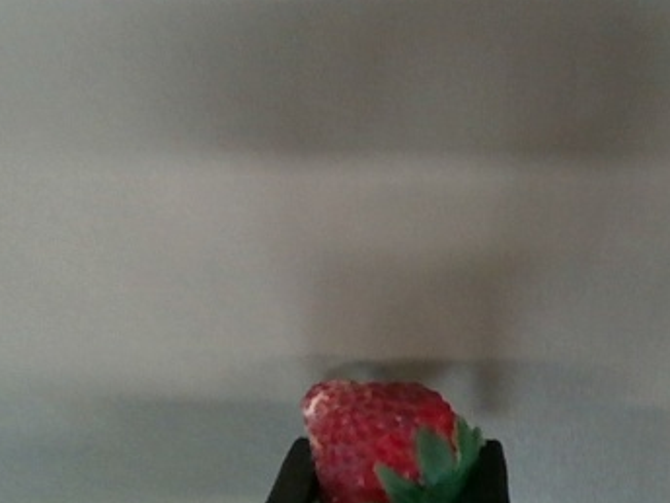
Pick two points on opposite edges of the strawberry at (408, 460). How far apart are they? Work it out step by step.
Physical size ≈ 3.1 cm
Endpoints: (318, 479), (480, 445)
Apparent size = √((480 - 318)² + (479 - 445)²) = 166 px
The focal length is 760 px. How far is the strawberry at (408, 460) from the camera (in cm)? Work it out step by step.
Distance from the camera = focal length × physical size / apparent size = 760 × 3.1 / 166 = 14.2 cm
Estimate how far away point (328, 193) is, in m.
0.14
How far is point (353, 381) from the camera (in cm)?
14.9
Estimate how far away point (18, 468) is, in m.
0.17
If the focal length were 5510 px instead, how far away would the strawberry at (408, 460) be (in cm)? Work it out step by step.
Distance from the camera = focal length × physical size / apparent size = 5510 × 3.1 / 166 = 102.9 cm
